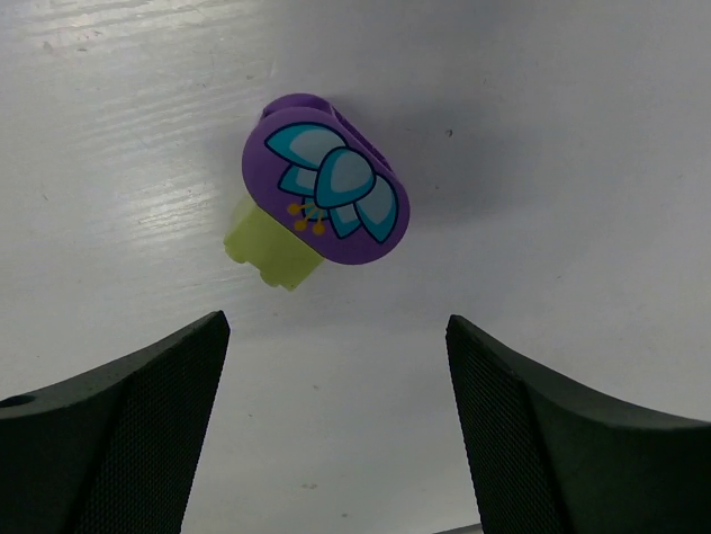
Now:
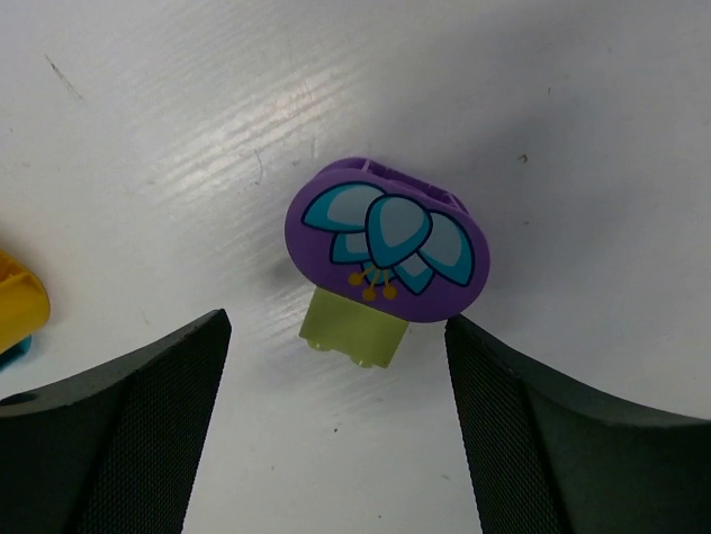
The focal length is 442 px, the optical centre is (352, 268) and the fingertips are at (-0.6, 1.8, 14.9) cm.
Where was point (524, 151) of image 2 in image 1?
[452, 127]
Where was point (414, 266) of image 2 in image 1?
[347, 214]
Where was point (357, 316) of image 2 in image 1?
[282, 240]
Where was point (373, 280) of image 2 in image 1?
[308, 215]
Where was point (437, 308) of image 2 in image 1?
[351, 254]
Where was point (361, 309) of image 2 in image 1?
[289, 236]
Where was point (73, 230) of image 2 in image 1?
out of view
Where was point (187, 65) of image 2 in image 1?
out of view
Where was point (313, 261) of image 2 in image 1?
[261, 182]
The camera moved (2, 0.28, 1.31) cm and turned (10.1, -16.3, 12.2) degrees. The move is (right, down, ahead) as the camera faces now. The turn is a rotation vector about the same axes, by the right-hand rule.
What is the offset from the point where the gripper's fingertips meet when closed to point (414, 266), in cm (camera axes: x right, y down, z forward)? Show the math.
Same point in image 1: (347, 214)
Lens distortion: small
Without the rotation = (347, 214) rotated by (-10.1, 16.3, -12.2) degrees = (471, 280)
Disparity in x = 471 - 414 = 57 px
Pixels from centre = 471 - 352 = 119 px
Depth = (focal length * move right - pixels from centre * move ahead) / disparity = (442 * 2 - 119 * 1.31) / 57 = (884 - 155.89) / 57 = 728.11 / 57 = 12.8 cm
Right of the camera = (x - centre x) * depth / focal length = (414 - 352) * 12.8 / 442 = 1.8 cm
Down from the camera = (y - centre y) * depth / focal length = (266 - 268) * 12.8 / 442 = -0.1 cm
Offset = (right, down, depth) - fingertips = (1.8, -0.1, 12.8) - (-0.6, 1.8, 14.9) = (2.4, -1.9, -2.1) cm
Is that point where the fingertips would close? no
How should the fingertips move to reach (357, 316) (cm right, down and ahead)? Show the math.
Same point in image 1: (282, 240)
Lens distortion: small
Without the rotation = (282, 240) rotated by (-10.1, 16.3, -12.2) degrees = (412, 320)
Disparity in x = 412 - 357 = 55 px
Pixels from centre = 412 - 352 = 60 px
Depth = (focal length * move right - pixels from centre * move ahead) / disparity = (442 * 2 - 60 * 1.31) / 55 = (884 - 78.6) / 55 = 805.4 / 55 = 14.6 cm
Right of the camera = (x - centre x) * depth / focal length = (357 - 352) * 14.6 / 442 = 0.2 cm
Down from the camera = (y - centre y) * depth / focal length = (316 - 268) * 14.6 / 442 = 1.6 cm
Offset = (right, down, depth) - fingertips = (0.2, 1.6, 14.6) - (-0.6, 1.8, 14.9) = (0.8, -0.2, -0.3) cm
Is that point where the fingertips would close? yes
